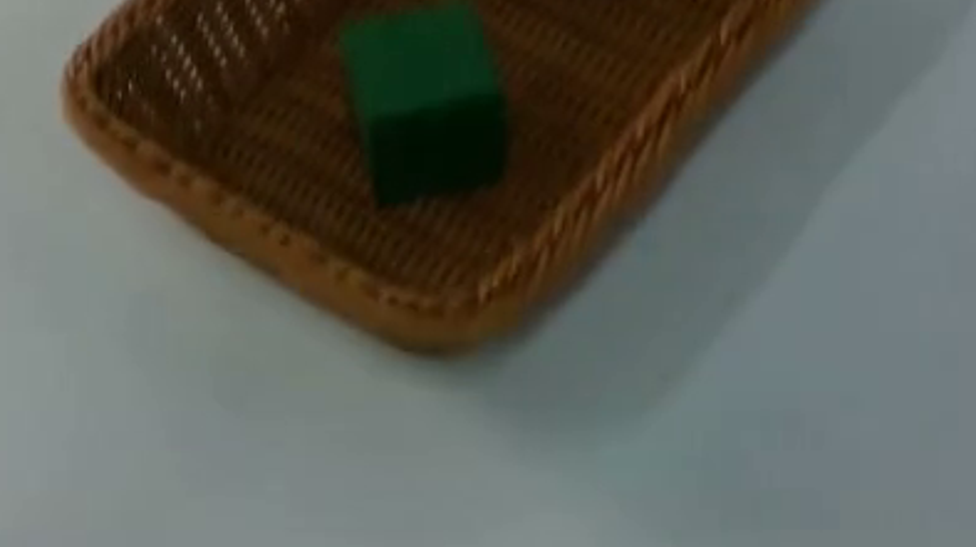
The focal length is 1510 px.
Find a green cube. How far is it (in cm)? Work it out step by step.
Position in the image: (419, 68)
Edges: (409, 10), (446, 192)
Size in the image = √((446 - 409)² + (192 - 10)²) = 186 px
Real size ≈ 6.7 cm
Depth = focal length × real size / size in the image = 1510 × 6.7 / 186 = 54.4 cm
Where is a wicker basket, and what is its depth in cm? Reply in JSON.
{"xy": [206, 87], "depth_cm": 58.6}
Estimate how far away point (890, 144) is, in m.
0.572
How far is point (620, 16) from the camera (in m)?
0.604
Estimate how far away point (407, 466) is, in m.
0.516
